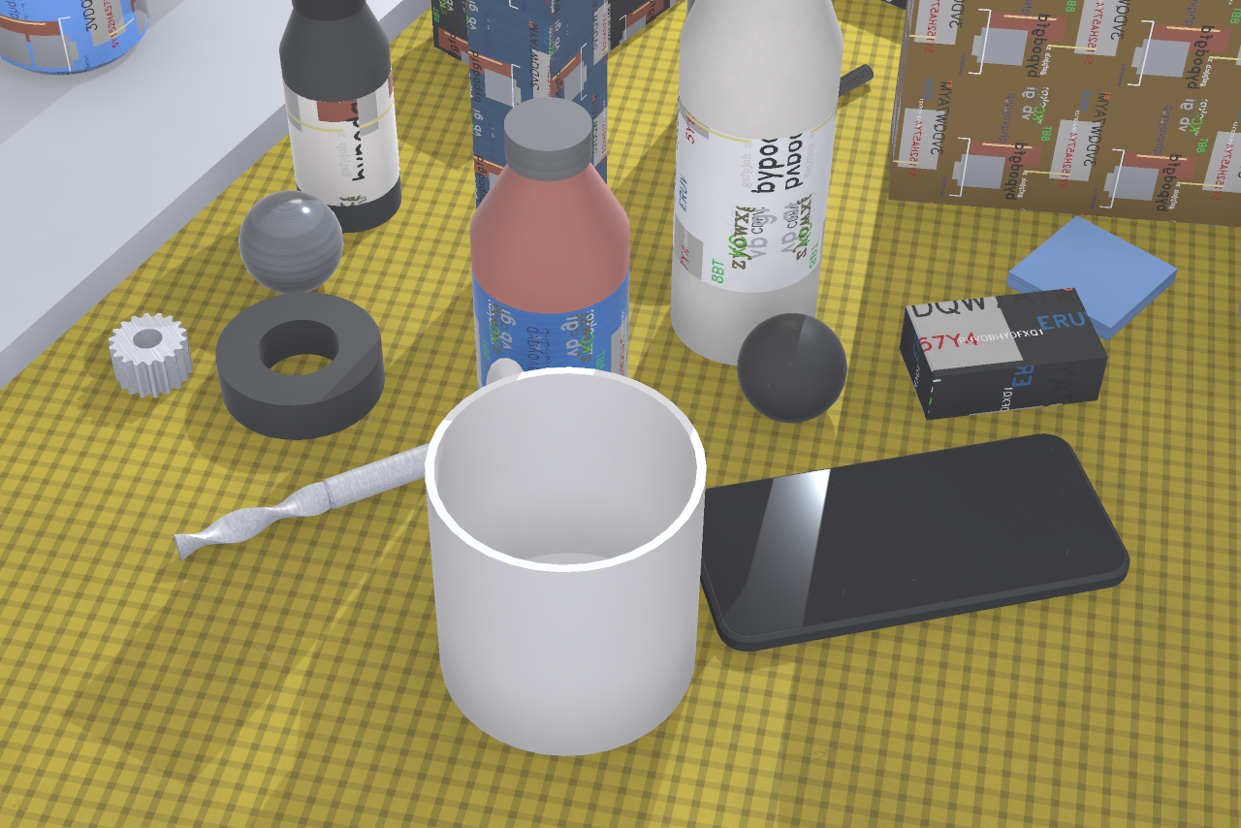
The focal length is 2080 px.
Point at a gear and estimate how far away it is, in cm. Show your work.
Position in the image: (150, 355)
Edges: (112, 364), (188, 346)
Apparent size = √((188 − 112)² + (364 − 346)²) = 78 px
True size ≈ 3.0 cm
Distance from the camera = focal length × true size / apparent size = 2080 × 3.0 / 78 = 80.0 cm
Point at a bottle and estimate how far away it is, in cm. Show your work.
Position in the image: (550, 250)
Edges: (470, 245), (630, 237)
Apparent size = √((630 − 470)² + (245 − 237)²) = 160 px
True size ≈ 5.6 cm
Distance from the camera = focal length × true size / apparent size = 2080 × 5.6 / 160 = 72.8 cm
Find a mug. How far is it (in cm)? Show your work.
Position in the image: (565, 504)
Edges: (549, 755), (571, 367)
Apparent size = √((571 − 549)² + (755 − 367)²) = 389 px
True size ≈ 13.1 cm
Distance from the camera = focal length × true size / apparent size = 2080 × 13.1 / 389 = 70.0 cm
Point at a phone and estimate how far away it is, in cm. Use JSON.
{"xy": [904, 541], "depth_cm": 76.5}
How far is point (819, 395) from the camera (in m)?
0.794
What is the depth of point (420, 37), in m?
1.000
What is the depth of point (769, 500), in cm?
77.9
